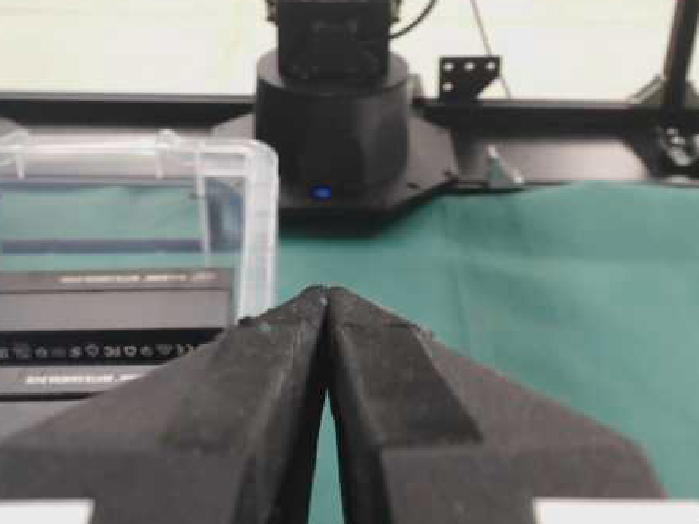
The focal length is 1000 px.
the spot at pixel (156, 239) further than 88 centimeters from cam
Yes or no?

no

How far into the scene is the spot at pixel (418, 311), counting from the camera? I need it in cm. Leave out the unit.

63.6

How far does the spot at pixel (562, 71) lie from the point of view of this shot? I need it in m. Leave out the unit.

2.292

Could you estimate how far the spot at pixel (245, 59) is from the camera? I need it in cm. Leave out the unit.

226.3

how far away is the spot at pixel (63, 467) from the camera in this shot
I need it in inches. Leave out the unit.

2.4

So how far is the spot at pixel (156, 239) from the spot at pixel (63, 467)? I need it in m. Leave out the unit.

0.465

